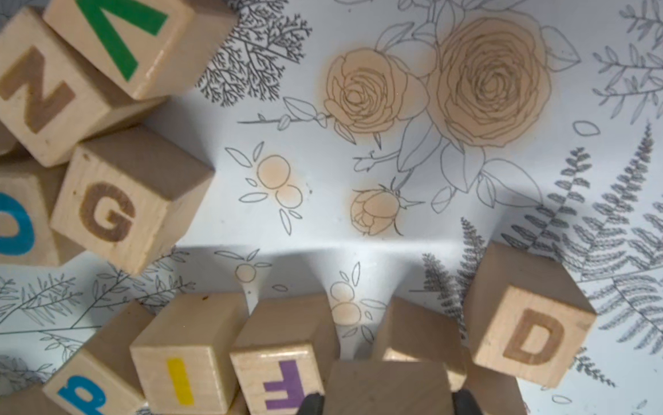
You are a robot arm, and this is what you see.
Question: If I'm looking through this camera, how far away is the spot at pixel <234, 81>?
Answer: 134 mm

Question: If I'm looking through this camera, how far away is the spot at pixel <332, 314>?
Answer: 159 mm

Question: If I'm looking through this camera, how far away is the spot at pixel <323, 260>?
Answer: 152 mm

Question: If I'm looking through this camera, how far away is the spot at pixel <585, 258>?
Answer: 133 mm

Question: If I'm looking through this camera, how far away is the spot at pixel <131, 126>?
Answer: 139 mm

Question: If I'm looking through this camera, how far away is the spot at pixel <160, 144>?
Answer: 141 mm

